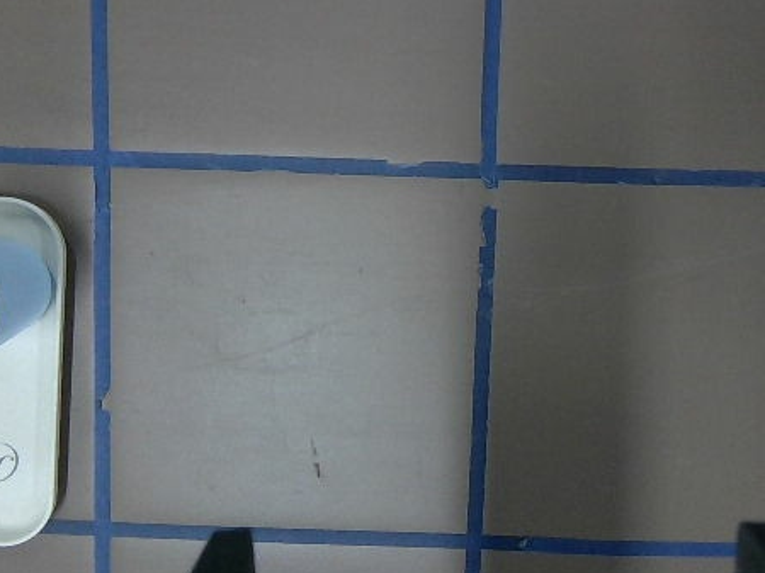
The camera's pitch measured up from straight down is 9°.
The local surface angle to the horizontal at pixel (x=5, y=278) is 83°.
